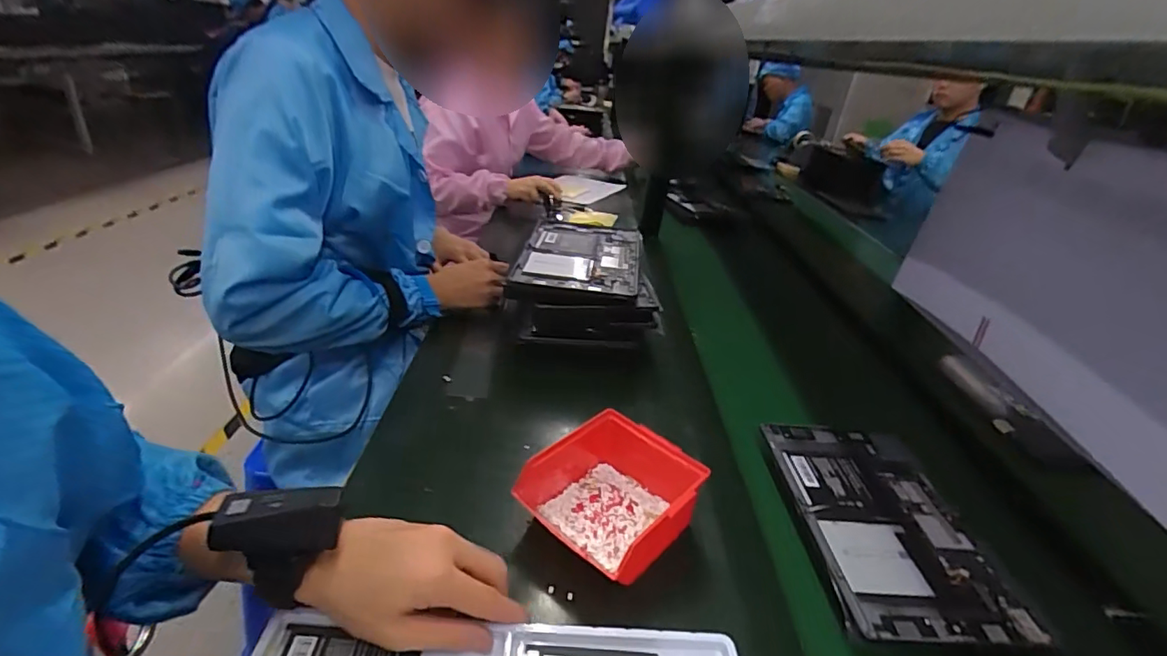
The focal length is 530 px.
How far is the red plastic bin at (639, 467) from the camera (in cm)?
48.2
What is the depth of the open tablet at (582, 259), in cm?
79.0
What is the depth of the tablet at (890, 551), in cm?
51.4
